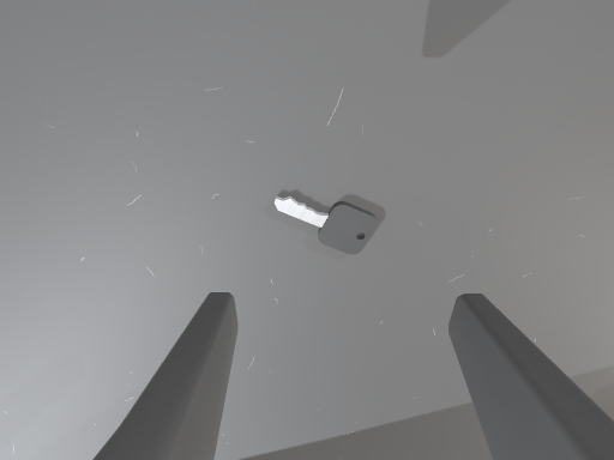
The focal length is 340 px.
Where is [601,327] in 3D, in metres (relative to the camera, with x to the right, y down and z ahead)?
(0.168, 0.056, 0.193)

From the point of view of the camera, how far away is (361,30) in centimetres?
11.4

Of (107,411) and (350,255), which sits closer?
(350,255)

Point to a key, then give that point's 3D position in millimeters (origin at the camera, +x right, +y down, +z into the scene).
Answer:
(335,223), at (13, -3, 151)

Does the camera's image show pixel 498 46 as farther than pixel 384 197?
No

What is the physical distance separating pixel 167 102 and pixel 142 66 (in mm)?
14

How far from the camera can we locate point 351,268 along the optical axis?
0.17 metres

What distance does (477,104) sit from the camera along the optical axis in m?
0.13

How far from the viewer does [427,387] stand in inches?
8.81

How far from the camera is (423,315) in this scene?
0.19 m

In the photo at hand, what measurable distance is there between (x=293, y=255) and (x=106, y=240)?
0.09 meters

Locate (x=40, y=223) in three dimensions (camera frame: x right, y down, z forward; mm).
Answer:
(-123, -3, 155)

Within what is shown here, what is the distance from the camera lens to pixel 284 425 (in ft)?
0.82

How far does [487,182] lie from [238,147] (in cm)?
10.6

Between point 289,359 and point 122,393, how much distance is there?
11.8 cm

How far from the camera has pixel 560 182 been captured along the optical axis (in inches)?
5.69

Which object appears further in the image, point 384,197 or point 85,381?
point 85,381

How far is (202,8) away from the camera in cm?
11.1
